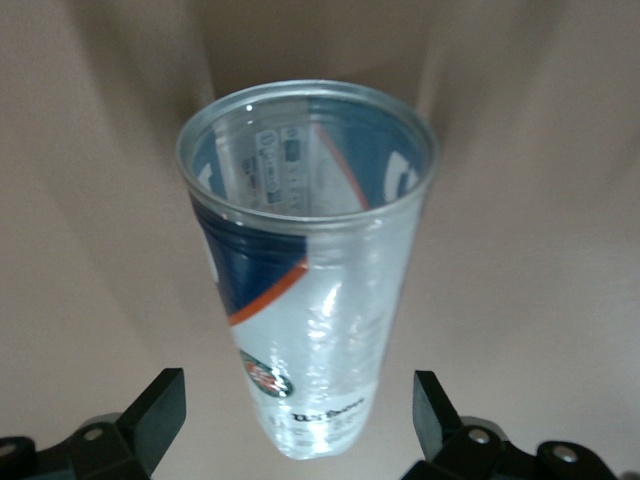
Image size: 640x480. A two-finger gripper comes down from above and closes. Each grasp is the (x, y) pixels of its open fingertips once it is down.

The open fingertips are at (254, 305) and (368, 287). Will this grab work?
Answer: No

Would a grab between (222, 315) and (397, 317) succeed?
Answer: Yes

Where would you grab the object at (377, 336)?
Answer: [[221, 322], [397, 326]]

